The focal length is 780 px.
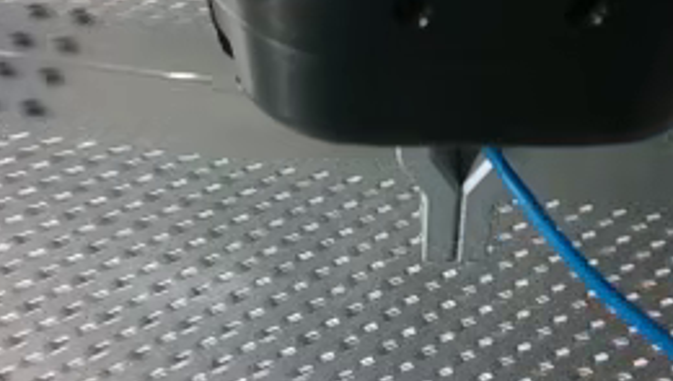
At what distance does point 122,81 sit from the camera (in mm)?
520

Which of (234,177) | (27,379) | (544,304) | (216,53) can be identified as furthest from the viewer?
(216,53)

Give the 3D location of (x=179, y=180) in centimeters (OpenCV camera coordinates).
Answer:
(-9.1, -0.6, 46.8)

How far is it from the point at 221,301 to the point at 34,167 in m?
0.147

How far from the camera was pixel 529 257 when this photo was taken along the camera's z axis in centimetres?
43.6

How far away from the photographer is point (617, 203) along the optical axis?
46.3cm

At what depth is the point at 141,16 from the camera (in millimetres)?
560

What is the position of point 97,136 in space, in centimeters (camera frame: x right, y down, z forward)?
(-14.4, -3.3, 48.8)

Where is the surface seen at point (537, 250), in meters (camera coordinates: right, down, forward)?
(0.114, 0.034, 0.439)

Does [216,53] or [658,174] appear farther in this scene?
[216,53]

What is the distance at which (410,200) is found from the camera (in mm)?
462

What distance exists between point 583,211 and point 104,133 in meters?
0.293

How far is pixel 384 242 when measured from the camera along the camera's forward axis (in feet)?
1.450

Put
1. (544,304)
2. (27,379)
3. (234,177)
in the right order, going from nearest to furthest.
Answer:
(27,379) < (544,304) < (234,177)

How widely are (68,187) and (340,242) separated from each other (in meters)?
0.158

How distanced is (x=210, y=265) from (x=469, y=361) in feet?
0.484

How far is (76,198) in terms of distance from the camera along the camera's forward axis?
1.501 feet

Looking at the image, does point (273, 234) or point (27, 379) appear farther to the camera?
point (273, 234)

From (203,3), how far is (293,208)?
0.197 meters

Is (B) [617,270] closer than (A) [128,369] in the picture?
No

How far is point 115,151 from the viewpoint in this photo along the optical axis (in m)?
0.483

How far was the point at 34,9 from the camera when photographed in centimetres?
55.9

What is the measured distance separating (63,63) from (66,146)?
0.074 metres
